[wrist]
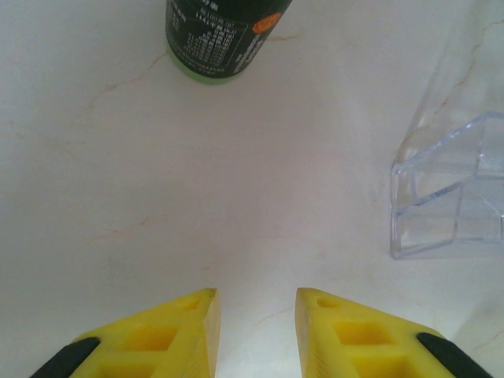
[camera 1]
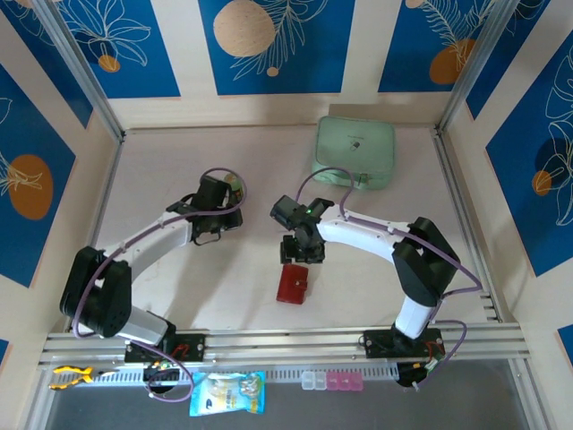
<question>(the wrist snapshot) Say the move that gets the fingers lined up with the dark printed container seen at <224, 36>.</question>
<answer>left: 1.3 cm; up: 7.3 cm</answer>
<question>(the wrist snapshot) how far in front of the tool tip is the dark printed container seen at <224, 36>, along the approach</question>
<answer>6.7 cm</answer>
